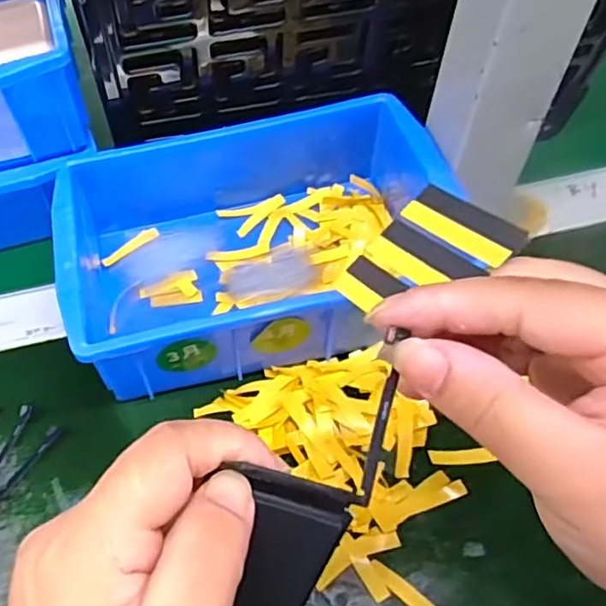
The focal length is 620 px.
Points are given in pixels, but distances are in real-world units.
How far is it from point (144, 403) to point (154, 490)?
0.167 meters

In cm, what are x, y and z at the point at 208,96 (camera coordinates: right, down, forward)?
(-5.4, -11.5, 34.0)

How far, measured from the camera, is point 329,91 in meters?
0.365

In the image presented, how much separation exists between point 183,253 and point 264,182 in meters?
0.069

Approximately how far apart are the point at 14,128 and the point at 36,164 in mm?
25

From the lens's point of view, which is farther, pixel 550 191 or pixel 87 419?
pixel 550 191

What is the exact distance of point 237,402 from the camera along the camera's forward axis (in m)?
0.311

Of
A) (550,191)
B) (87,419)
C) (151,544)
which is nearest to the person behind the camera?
(151,544)

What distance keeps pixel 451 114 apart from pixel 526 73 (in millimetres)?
40

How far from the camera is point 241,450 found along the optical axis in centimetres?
17.2

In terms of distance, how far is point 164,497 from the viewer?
0.505 feet

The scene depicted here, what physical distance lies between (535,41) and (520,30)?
0.012 meters

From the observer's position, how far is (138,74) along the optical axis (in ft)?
1.038

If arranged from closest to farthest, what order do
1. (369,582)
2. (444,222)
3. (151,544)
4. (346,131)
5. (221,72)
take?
1. (151,544)
2. (444,222)
3. (369,582)
4. (221,72)
5. (346,131)

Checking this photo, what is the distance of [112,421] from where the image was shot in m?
0.303

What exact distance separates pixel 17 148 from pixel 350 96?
0.191 m

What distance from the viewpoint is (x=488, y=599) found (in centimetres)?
26.8

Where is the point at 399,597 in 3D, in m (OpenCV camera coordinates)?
(0.038, 0.123, 0.266)

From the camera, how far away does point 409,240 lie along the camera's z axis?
213mm

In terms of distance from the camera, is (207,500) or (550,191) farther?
(550,191)

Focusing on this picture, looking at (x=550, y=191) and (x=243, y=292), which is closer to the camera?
(x=243, y=292)

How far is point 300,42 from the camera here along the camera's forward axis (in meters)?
0.326

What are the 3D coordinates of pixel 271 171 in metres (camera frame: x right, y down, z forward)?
(-0.021, -0.081, 0.383)
